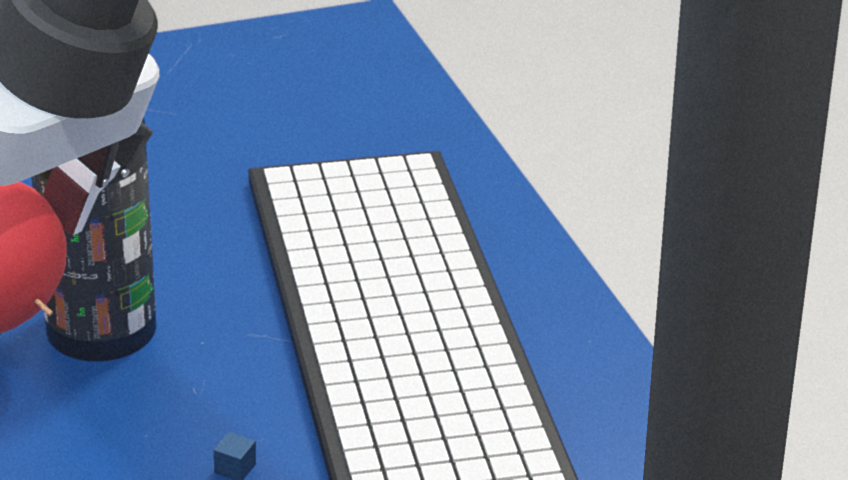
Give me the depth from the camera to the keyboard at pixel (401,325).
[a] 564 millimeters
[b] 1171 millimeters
b
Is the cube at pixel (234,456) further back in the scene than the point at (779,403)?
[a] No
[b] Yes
b
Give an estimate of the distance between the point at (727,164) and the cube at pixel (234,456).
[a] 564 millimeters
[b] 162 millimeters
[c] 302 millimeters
a
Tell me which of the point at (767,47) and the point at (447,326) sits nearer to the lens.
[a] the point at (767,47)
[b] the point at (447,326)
a
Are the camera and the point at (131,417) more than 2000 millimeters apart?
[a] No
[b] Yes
a
